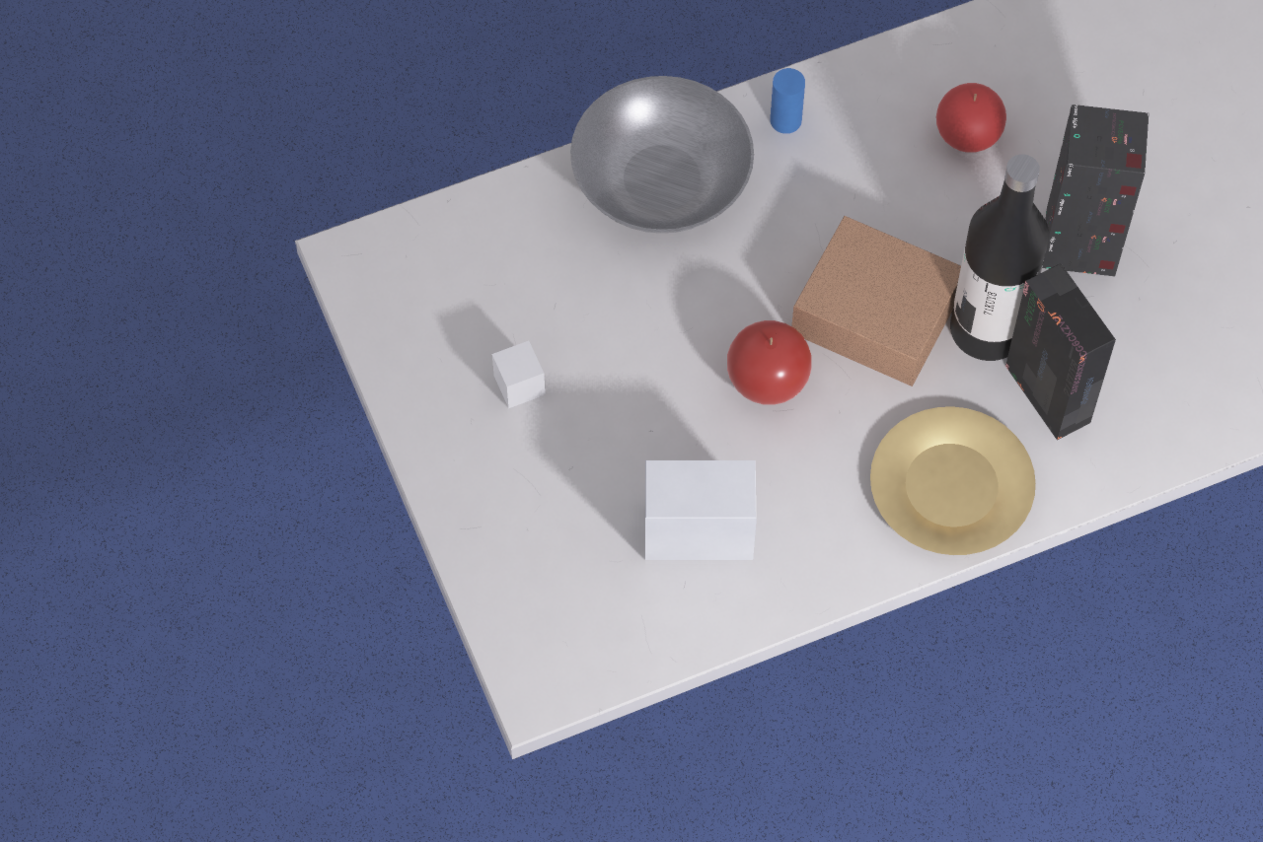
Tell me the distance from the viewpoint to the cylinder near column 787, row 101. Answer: about 9.8 ft
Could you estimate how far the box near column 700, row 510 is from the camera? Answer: about 9.0 ft
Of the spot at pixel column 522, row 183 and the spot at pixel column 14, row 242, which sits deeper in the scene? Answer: the spot at pixel column 14, row 242
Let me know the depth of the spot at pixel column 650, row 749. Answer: about 11.3 ft
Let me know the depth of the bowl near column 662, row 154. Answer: about 10.0 ft
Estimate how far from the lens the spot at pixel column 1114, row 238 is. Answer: about 9.5 ft
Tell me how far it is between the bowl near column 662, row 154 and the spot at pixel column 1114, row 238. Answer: about 1.5 ft
